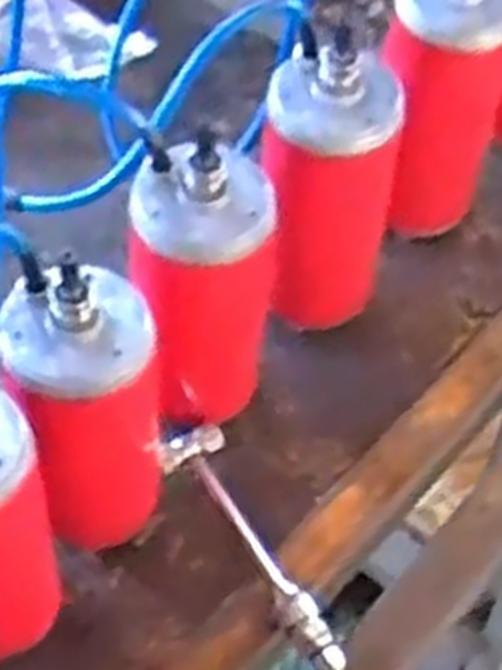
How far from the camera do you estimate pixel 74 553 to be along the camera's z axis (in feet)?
2.288

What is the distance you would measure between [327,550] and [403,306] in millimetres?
188

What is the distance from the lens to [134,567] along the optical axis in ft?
2.296

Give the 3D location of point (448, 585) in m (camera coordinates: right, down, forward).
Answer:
(0.121, 0.152, 0.729)

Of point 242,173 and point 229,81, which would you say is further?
point 229,81

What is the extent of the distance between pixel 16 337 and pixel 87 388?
0.144 ft

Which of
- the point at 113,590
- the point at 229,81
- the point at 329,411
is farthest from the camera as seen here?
the point at 229,81

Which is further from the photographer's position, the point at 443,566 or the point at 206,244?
the point at 443,566

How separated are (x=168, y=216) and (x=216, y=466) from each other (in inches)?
6.45

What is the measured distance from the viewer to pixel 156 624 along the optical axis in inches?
26.42

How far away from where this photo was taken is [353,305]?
78.8 cm

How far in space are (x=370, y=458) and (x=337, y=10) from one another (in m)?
0.436

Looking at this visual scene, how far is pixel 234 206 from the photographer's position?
64.0 cm

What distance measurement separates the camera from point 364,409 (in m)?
0.767

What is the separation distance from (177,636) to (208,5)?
1.757ft

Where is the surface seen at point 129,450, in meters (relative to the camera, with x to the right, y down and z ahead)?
(-0.067, 0.063, 0.664)

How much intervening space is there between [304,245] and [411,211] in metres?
0.101

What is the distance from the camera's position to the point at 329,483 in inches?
28.98

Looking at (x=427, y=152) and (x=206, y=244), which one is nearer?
(x=206, y=244)

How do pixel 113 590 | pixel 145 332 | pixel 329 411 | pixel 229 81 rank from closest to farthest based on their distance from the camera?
pixel 145 332, pixel 113 590, pixel 329 411, pixel 229 81

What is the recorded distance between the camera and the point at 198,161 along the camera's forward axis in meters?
0.622

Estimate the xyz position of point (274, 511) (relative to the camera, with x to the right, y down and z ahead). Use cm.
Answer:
(1.4, 10.3, 70.5)

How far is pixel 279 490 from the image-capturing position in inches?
28.33
